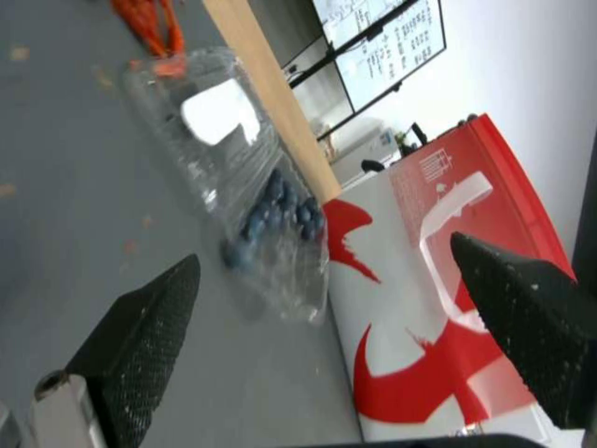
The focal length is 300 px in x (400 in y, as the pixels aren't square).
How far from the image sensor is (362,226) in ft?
1.54

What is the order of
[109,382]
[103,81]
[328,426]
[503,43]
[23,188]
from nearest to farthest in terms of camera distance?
1. [109,382]
2. [23,188]
3. [103,81]
4. [328,426]
5. [503,43]

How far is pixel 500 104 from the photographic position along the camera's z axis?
2843 mm

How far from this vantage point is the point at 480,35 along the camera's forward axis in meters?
2.50

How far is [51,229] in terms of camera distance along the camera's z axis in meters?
0.14

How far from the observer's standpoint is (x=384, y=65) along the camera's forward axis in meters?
2.64

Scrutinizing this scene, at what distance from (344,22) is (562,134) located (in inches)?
97.08

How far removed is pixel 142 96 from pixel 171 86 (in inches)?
1.65

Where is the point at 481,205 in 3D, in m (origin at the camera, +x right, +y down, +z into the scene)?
(0.235, -0.020, 0.383)

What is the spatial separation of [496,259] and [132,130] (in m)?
0.21

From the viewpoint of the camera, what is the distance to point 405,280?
417 millimetres

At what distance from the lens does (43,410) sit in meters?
0.06

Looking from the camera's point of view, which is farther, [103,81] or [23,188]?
[103,81]

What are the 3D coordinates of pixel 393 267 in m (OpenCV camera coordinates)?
(0.136, 0.044, 0.430)

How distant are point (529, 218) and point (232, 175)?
0.34 m

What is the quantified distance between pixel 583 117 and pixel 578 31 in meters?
0.74

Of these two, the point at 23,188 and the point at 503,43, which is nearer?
the point at 23,188

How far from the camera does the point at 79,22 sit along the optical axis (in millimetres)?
190

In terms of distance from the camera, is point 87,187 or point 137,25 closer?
point 87,187

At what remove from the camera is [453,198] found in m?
0.37

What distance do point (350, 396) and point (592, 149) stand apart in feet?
13.34

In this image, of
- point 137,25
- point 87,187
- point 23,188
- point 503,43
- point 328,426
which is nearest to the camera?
point 23,188

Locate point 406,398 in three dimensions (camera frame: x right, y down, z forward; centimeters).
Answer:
(14.4, 17.2, 39.9)
